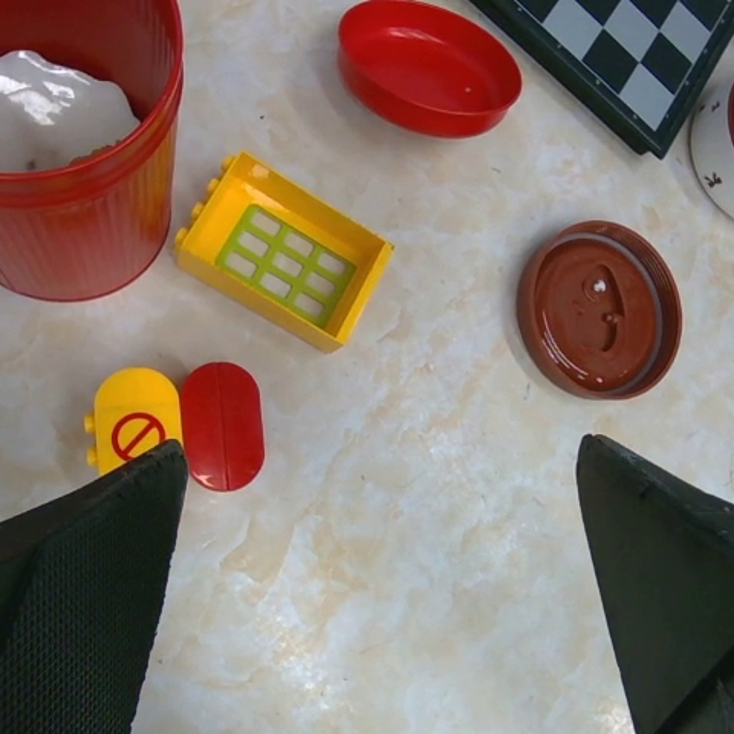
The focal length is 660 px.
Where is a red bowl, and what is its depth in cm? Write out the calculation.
Position in the image: (425, 68)
Opposite edges: (340, 34), (512, 103)
Apparent size = sqrt((512 - 340)^2 + (103 - 34)^2) = 185 px
True size ≈ 10.9 cm
Distance from the camera = focal length * true size / apparent size = 660 * 10.9 / 185 = 38.9 cm
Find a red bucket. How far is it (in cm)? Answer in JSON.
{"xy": [61, 230], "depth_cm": 24.0}
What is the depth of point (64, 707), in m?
0.090
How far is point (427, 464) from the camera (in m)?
0.386
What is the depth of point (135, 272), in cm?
33.8
